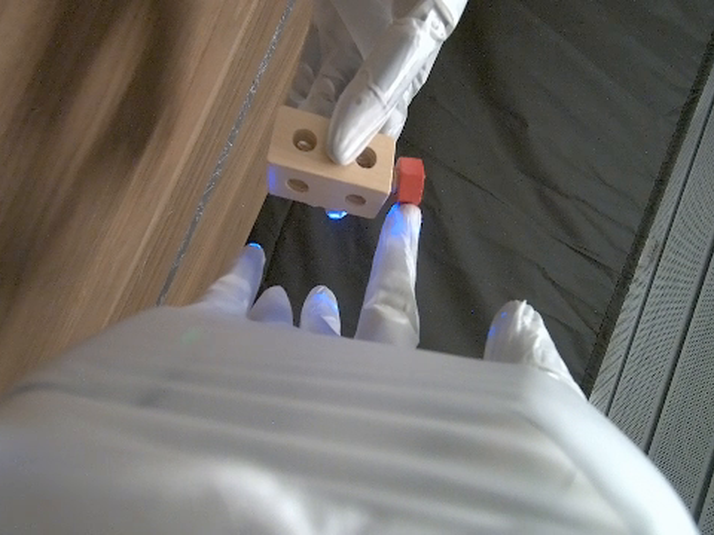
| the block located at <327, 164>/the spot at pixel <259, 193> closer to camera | The block located at <327, 164>. |
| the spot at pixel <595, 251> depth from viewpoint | 0.763 metres. |
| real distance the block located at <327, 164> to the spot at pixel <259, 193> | 0.487 metres. |
